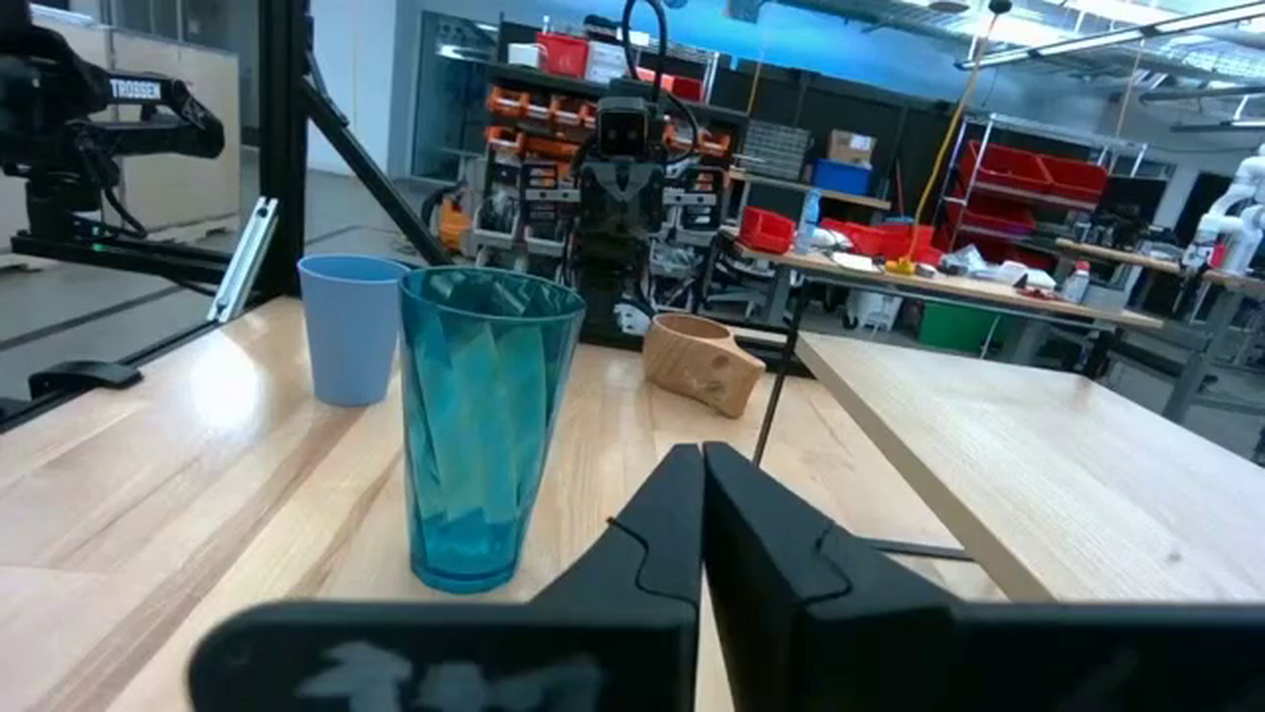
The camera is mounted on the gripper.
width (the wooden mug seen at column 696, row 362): 120 millimeters
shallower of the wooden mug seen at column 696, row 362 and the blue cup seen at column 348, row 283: The blue cup
